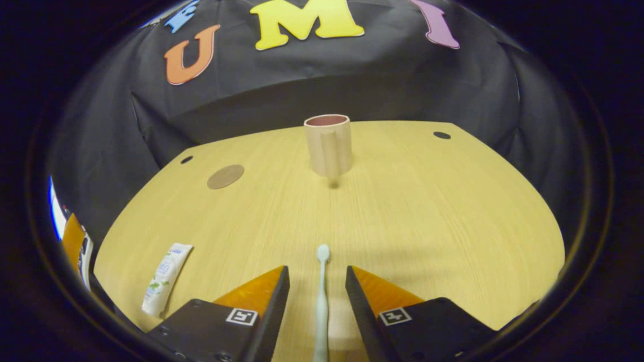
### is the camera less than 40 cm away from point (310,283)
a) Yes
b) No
a

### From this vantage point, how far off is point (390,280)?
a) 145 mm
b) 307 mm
a

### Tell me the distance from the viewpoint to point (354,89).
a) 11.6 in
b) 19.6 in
b

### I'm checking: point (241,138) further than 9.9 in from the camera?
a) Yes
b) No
a

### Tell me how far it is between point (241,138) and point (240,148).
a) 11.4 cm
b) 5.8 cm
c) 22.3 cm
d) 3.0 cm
a

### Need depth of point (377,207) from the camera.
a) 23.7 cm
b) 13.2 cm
a

